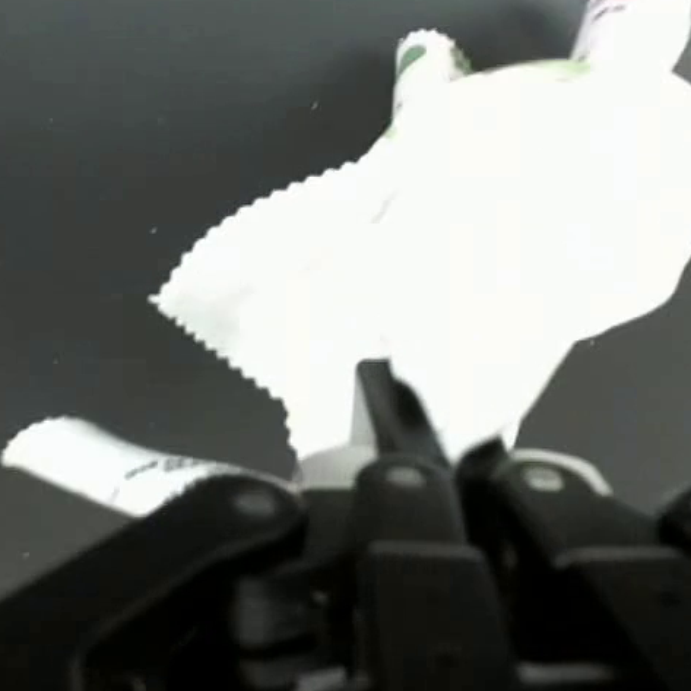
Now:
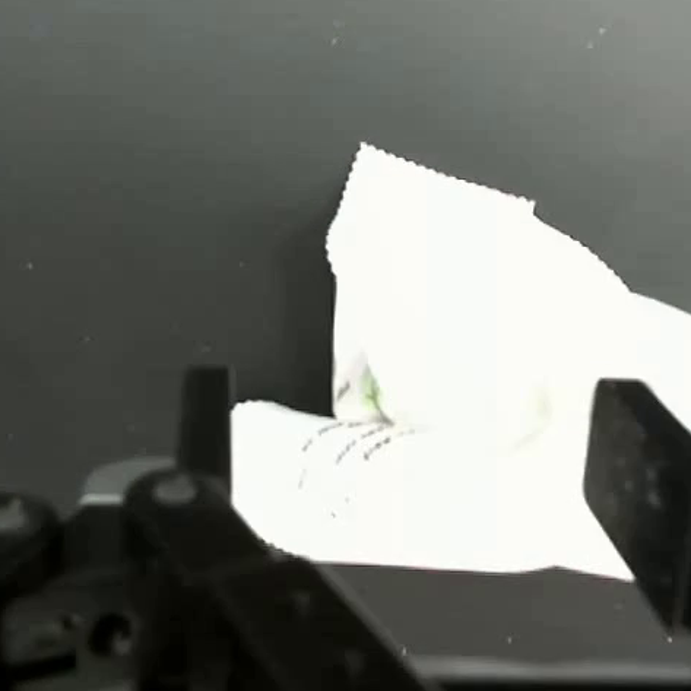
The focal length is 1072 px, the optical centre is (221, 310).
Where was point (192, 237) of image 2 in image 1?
[135, 12]
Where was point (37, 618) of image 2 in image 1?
on the gripper
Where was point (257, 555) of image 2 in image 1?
on the gripper
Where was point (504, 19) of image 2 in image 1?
out of view
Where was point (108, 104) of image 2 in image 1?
out of view
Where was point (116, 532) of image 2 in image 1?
on the gripper
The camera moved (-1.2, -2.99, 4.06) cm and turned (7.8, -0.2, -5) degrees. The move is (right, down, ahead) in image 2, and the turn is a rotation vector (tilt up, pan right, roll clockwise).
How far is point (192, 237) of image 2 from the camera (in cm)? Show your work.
Same point in image 1: (135, 12)
Lens distortion: small
Without the rotation = (135, 12) rotated by (-7.8, 0.2, 5) degrees = (160, 158)
Shift in y = 158 - 237 = -79 px
Pixels from centre = 158 - 310 = -152 px
Depth = (focal length × move down - pixels from centre × move ahead) / shift = (1072 × (-2.99) - (-152) × 4.06) / (-79) = (-3205.28 - (-617.12)) / (-79) = -2588.16 / (-79) = 32.8 cm
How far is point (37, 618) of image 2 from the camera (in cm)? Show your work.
Same point in image 1: it moves with the camera, so can't triangulate
Estimated depth ≈ 11.2 cm
